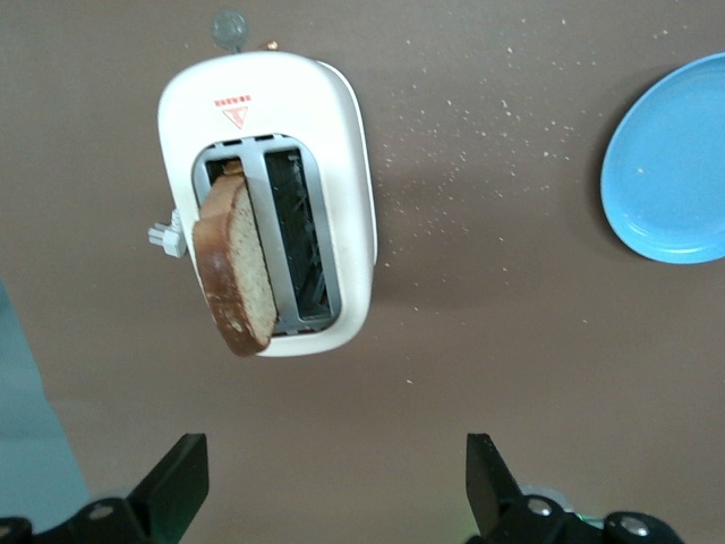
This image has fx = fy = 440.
1. Between point (x=85, y=101) and point (x=254, y=230), which is further from where the shot was taken? Answer in JSON.
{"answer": "point (x=85, y=101)"}
2. depth of point (x=624, y=117)
(in centimeters) Answer in JSON.
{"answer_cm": 42.6}
3. How far into the scene is point (x=532, y=86), counting from the camera (centimeters)? Answer in JSON.
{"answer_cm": 41.9}
4. Of point (x=211, y=178) and point (x=145, y=48), is the latter farther from the camera? Answer in JSON.
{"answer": true}
5. I'd like the distance from the camera to point (x=286, y=129). (in centimeters) Answer in JSON.
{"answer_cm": 28.6}
6. How far are point (x=85, y=101) and point (x=145, y=48) from each other (centimeters)? Answer in JSON.
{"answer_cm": 8.5}
7. Measure how far point (x=254, y=230) and point (x=211, y=178) are from each other. (in centimeters) Answer in JSON.
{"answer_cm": 4.7}
